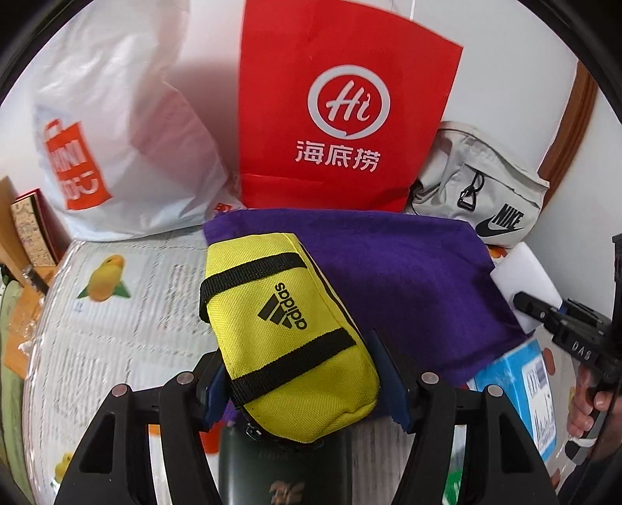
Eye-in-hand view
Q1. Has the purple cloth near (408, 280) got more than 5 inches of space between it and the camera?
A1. yes

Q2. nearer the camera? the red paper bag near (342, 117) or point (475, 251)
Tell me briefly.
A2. The nearer one is the red paper bag near (342, 117).

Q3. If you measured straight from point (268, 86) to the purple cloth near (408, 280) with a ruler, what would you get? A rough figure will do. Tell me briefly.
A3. Looks like 10 inches.

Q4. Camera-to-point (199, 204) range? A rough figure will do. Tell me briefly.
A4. Maybe 10 inches.

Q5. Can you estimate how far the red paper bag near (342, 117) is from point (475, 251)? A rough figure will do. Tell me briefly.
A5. I get 10 inches.

